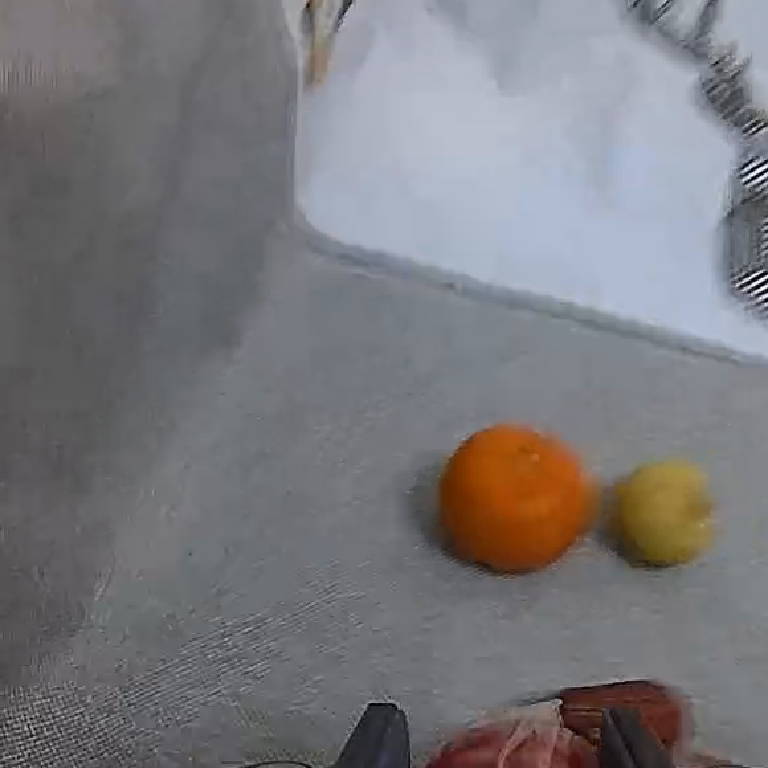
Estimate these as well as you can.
Input: As a diptych made by cutting this image in two, which panel shows the tangerine at x=513, y=493, right or left?
Output: Right.
Input: If the wrist camera were aimed at the tan round fruit at x=660, y=505, which way should it pan to aim at the tangerine at x=513, y=493, right or left?
Output: Left.
Input: Splitting the image down the middle, would the right piece hold less or more of the tan round fruit at x=660, y=505 than the left piece?
Output: More.
